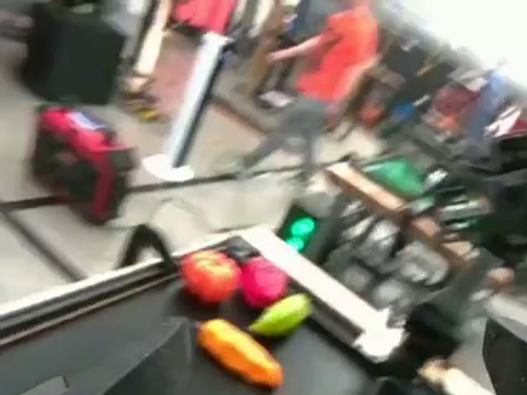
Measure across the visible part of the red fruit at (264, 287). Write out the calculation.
Actual size ≈ 7.7 cm
Edge pixels: (264, 258), (264, 307)
Size in the image = 307 - 258 = 49 px
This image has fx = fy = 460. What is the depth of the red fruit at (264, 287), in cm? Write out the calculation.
Distance from the camera = focal length · actual size / size in the image = 460 · 7.7 / 49 = 72.3 cm
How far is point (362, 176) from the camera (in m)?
1.878
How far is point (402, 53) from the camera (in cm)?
487.1
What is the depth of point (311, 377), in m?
0.660
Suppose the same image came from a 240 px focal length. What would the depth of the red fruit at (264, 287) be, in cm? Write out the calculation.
Distance from the camera = focal length · actual size / size in the image = 240 · 7.7 / 49 = 37.7 cm
